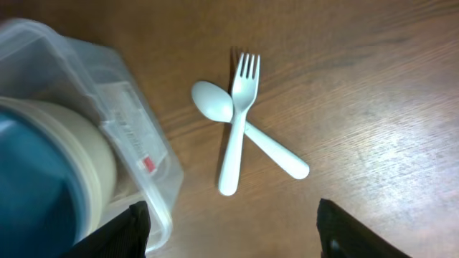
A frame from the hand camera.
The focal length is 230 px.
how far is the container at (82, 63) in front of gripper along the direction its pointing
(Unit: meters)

0.092

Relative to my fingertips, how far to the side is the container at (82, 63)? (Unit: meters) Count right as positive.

-0.102

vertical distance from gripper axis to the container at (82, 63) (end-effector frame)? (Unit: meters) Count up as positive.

0.045

